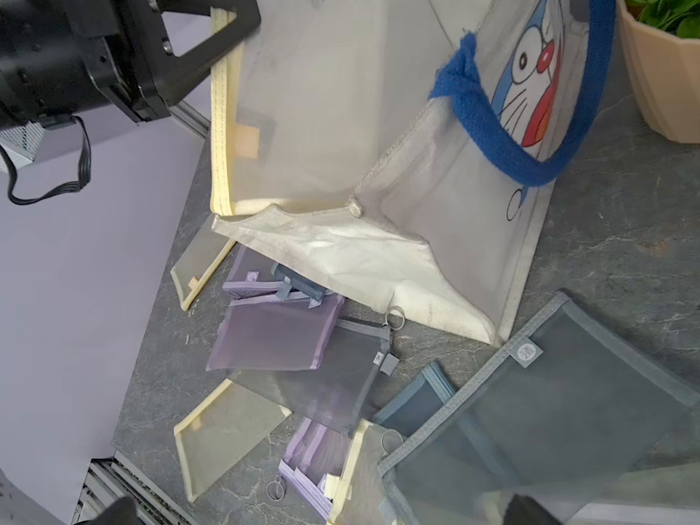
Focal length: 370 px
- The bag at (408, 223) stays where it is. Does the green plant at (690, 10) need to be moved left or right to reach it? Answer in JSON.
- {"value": "left"}
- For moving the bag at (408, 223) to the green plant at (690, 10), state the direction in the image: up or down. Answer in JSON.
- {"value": "up"}
